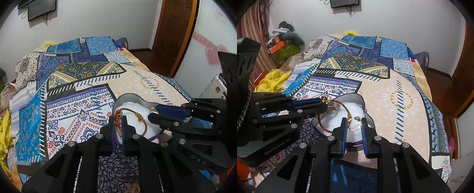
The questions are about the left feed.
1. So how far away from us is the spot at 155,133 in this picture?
13.0 centimeters
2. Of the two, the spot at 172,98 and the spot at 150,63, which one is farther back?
The spot at 150,63
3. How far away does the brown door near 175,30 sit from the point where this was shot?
112.9 centimeters
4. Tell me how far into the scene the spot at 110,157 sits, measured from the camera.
12.5 centimeters
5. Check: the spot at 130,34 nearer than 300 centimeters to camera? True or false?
True
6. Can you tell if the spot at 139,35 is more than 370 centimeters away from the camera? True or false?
False
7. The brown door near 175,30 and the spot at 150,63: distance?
89.4 centimeters
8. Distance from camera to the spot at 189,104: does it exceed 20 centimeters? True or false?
False
